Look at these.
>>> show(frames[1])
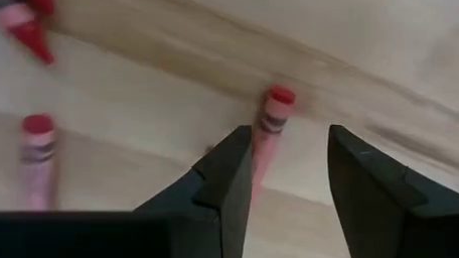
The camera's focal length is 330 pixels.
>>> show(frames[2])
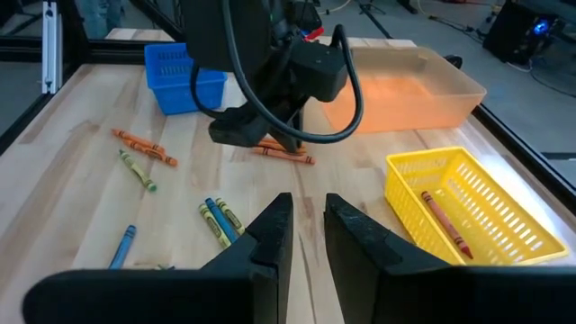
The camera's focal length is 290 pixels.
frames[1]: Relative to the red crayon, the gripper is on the right.
